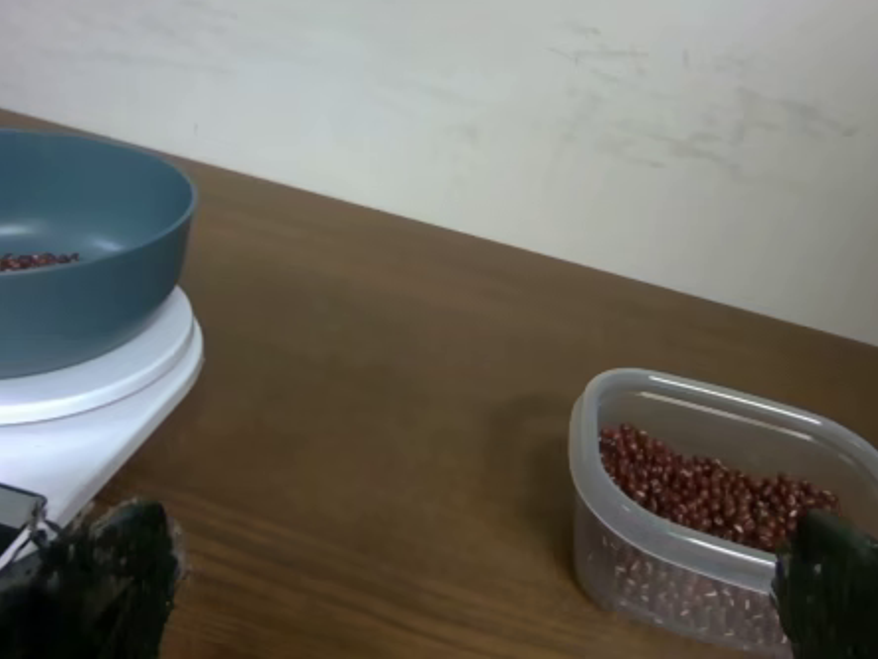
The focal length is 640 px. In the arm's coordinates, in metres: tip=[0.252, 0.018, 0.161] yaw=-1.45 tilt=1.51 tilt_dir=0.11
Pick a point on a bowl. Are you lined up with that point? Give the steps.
Bowl: at (18, 272)
Where the gripper would land if lowered straight down: below the image
Error right in the image ≈ -0.167 m
Error up in the image ≈ 0.148 m
Image right, in the arm's axes = (cos(yaw), sin(yaw)) = (cos(-1.45), sin(-1.45)) = (0.121, -0.993)
Image up, in the arm's axes = (-sin(yaw), cos(yaw)) = (0.993, 0.121)
Move = error right * image right + error up * image up = -0.167 * (0.121, -0.993) + 0.148 * (0.993, 0.121) = (0.127, 0.184) m
Goal = tip + move = (0.252, 0.018) + (0.127, 0.184) = (0.379, 0.202) m
Length of the move = sqrt(0.127^2 + 0.184^2) = 0.224 m
Lined up (within 0.02 m)? 0.224 >= 0.02, so no
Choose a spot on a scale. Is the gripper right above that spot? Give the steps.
Scale: at (36, 392)
Where the gripper would land if lowered straight down: below the image
Error right in the image ≈ -0.174 m
Error up in the image ≈ 0.159 m
Image right, in the arm's axes = (cos(yaw), sin(yaw)) = (cos(-1.45), sin(-1.45)) = (0.121, -0.993)
Image up, in the arm's axes = (-sin(yaw), cos(yaw)) = (0.993, 0.121)
Move = error right * image right + error up * image up = -0.174 * (0.121, -0.993) + 0.159 * (0.993, 0.121) = (0.137, 0.192) m
Goal = tip + move = (0.252, 0.018) + (0.137, 0.192) = (0.389, 0.210) m
Length of the move = sqrt(0.137^2 + 0.192^2) = 0.236 m
Lined up (within 0.02 m)? 0.236 >= 0.02, so no
